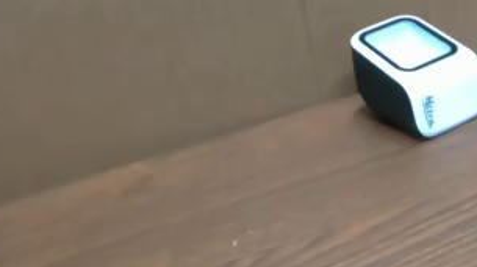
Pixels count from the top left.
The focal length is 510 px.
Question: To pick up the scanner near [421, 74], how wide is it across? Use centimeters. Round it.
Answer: 11 cm.

